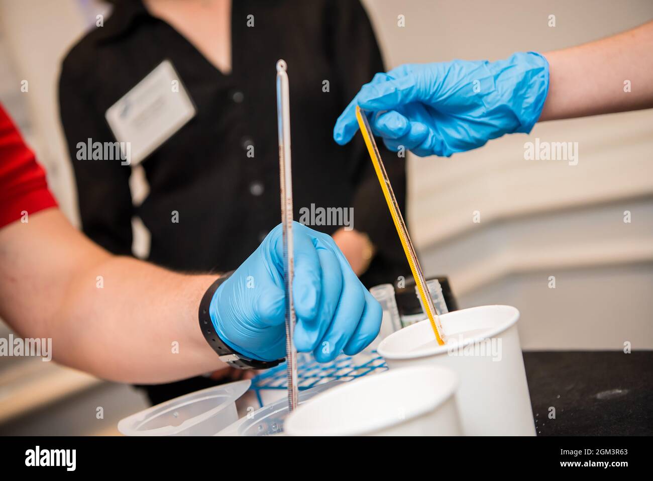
Which object lies further away from the lens, the blue latex glove seen at <450, 103> or the yellow liquid thermometer seen at <399, 224>?
Answer:
blue latex glove
Let me check the distance from the yellow liquid thermometer seen at <399, 224> to the blue latex glove seen at <450, 103>. Use millimetres. Roughly is fine.
Answer:
183
will need to grip the yellow liquid thermometer seen at <399, 224>, how wide is it
Use millimetres. Roughly is fine.
Answer:
7
